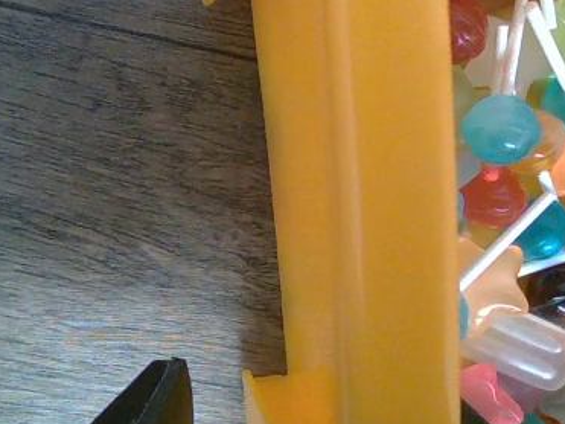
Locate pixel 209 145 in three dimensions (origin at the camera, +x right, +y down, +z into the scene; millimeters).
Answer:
(-15, -14, 122)

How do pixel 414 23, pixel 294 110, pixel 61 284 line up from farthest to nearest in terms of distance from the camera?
pixel 61 284, pixel 294 110, pixel 414 23

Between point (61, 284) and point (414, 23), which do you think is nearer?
point (414, 23)

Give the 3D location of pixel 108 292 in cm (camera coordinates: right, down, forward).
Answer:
(-3.5, 1.6, 12.3)

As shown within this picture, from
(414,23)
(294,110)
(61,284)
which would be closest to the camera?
(414,23)

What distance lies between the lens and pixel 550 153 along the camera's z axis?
12.6cm

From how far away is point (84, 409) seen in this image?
0.412 feet

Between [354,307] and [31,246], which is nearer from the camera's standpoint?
[354,307]

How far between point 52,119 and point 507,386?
4.43 inches

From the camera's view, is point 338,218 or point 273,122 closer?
point 338,218

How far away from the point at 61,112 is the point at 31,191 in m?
0.017

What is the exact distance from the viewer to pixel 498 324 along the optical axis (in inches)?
5.16

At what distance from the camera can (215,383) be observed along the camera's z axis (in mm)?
131

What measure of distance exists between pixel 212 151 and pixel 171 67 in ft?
0.062

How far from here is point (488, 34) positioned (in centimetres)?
12.3

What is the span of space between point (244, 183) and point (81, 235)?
34mm

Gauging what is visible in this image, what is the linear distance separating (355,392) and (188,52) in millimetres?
84

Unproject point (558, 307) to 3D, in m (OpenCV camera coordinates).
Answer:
(0.061, 0.021, 0.133)

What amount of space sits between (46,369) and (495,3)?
0.121m

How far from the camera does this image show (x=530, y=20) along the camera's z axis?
12.3 cm

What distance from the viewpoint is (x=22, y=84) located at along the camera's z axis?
112 mm

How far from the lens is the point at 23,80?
112mm

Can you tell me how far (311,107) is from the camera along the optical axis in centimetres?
9.0
